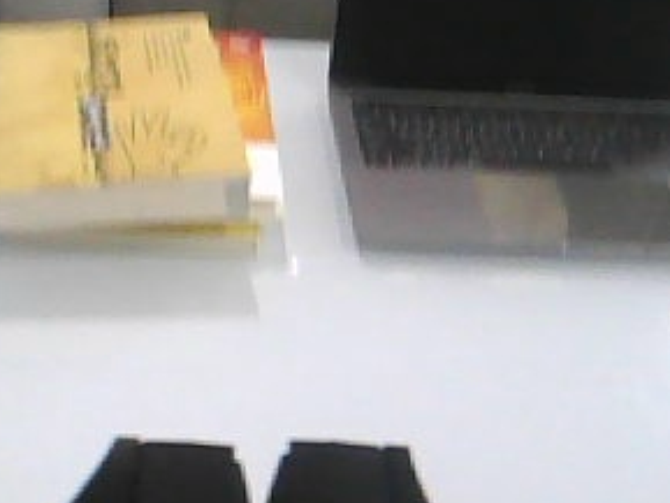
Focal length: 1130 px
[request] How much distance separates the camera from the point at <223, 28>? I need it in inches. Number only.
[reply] 46.6
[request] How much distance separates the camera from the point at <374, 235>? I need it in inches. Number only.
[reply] 27.2
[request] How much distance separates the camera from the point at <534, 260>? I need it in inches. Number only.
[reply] 27.5
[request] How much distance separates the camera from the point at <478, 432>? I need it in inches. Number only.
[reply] 22.7
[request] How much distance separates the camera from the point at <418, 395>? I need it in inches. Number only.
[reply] 23.3
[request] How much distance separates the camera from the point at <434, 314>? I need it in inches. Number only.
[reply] 25.5
